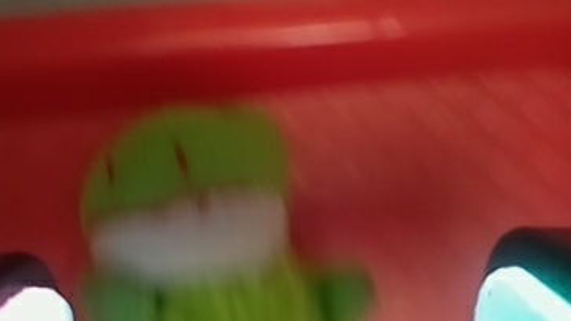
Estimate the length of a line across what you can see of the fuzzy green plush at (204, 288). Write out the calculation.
Real size ≈ 4.5 cm
Opposite edges: (84, 288), (367, 288)
Size in the image = 367 − 84 = 283 px
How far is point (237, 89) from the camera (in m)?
0.111
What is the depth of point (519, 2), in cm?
10.8
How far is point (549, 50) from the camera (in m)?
0.114
